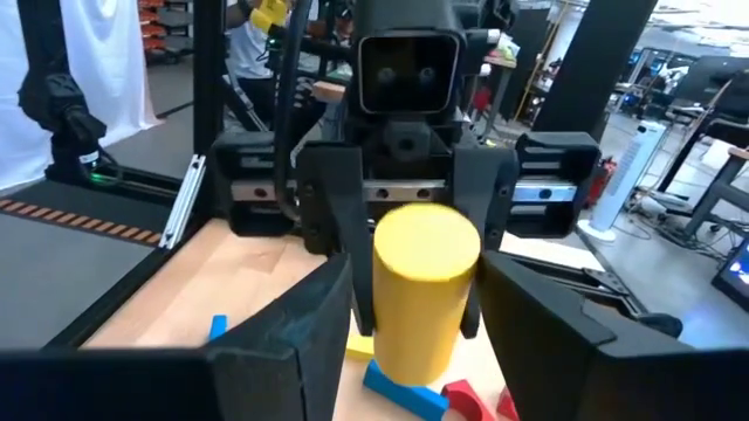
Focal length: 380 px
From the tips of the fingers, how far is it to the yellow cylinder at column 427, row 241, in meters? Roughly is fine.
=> roughly 0.01m
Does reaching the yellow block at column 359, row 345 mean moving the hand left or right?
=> left
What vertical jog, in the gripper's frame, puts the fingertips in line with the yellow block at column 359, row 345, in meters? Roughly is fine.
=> down: 0.25m
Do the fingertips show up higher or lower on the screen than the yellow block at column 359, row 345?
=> higher
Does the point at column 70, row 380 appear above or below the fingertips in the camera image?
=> below
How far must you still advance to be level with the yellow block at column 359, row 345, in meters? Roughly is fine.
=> roughly 0.27m
